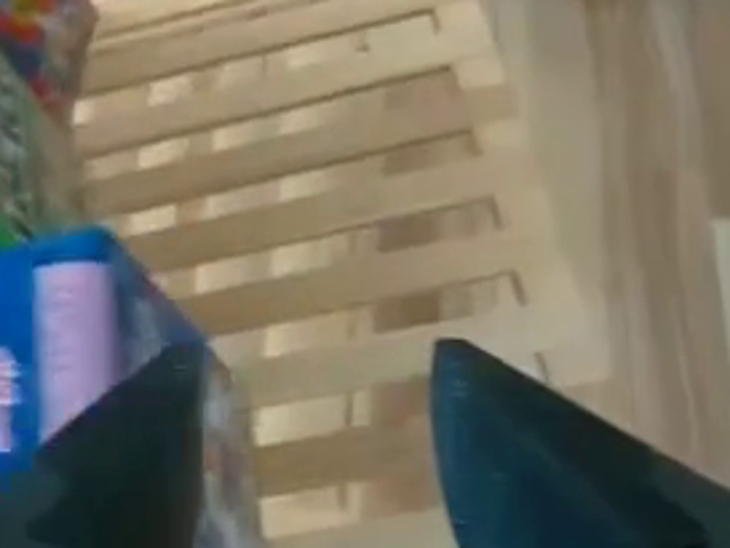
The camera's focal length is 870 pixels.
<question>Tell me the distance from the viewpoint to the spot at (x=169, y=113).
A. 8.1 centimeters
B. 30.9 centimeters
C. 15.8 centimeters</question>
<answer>B.</answer>
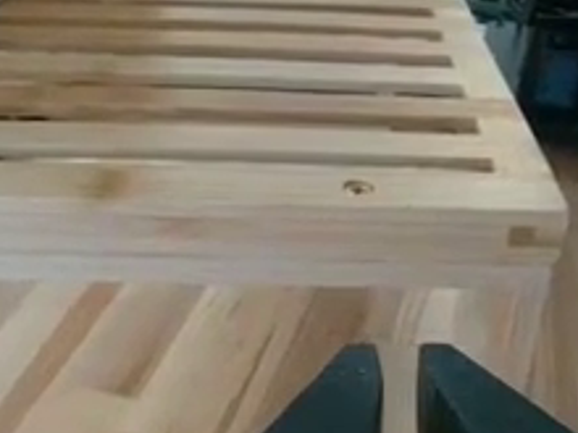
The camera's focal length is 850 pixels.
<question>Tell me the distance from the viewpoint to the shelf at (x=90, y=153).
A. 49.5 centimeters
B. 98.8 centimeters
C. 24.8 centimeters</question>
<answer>C.</answer>
